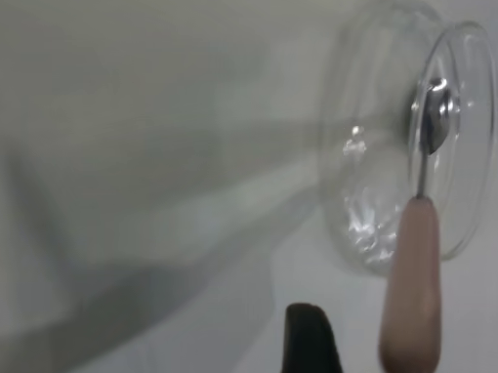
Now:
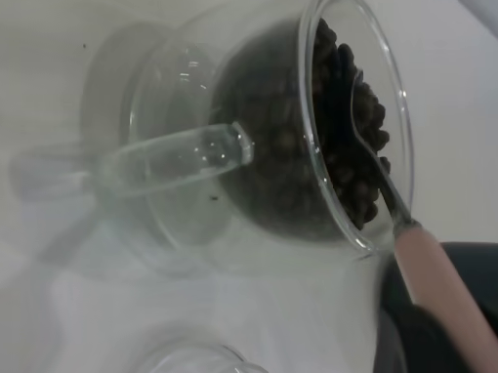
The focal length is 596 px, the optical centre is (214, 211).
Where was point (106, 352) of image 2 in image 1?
[336, 1]
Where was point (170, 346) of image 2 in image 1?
[384, 20]
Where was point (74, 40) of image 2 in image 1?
out of view
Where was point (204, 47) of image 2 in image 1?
out of view
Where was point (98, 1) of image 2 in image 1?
out of view
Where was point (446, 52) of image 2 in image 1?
out of view
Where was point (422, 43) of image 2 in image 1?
out of view
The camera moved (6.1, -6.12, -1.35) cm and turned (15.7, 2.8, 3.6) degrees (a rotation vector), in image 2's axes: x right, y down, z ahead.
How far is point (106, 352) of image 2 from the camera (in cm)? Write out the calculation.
Match in image 1: (336, 1)
Lens distortion: small
Corrected for the turn = (336, 1) rotated by (-15.7, -2.8, -3.6) degrees = (292, 167)
Shift in x = 292 - 106 = 186 px
Pixels from centre = 292 - 214 = 78 px
Depth = (focal length * move right - pixels from centre * move ahead) / shift = (596 * 6.1 - 78 * (-1.35)) / 186 = (3635.6 - (-105.3)) / 186 = 3740.9 / 186 = 20.1 cm
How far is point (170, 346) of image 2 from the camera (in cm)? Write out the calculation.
Match in image 1: (384, 20)
Lens distortion: small
Corrected for the turn = (384, 20) rotated by (-15.7, -2.8, -3.6) degrees = (339, 182)
Shift in x = 339 - 170 = 169 px
Pixels from centre = 339 - 214 = 125 px
Depth = (focal length * move right - pixels from centre * move ahead) / shift = (596 * 6.1 - 125 * (-1.35)) / 169 = (3635.6 - (-168.75)) / 169 = 3804.35 / 169 = 22.5 cm
